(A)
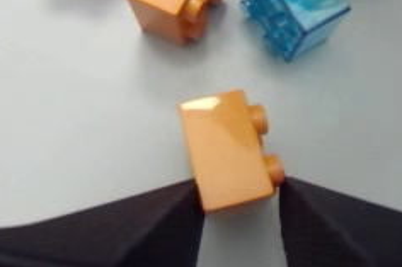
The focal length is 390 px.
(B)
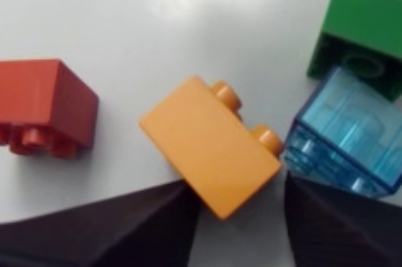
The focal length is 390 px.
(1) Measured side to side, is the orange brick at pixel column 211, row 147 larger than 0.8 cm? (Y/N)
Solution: Y.
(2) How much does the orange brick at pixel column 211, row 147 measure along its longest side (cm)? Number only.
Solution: 3.2
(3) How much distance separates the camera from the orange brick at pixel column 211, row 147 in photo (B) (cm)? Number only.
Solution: 9.2
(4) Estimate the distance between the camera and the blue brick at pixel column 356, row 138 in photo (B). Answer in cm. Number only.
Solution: 9.1
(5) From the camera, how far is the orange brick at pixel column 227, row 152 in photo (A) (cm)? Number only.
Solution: 9.8
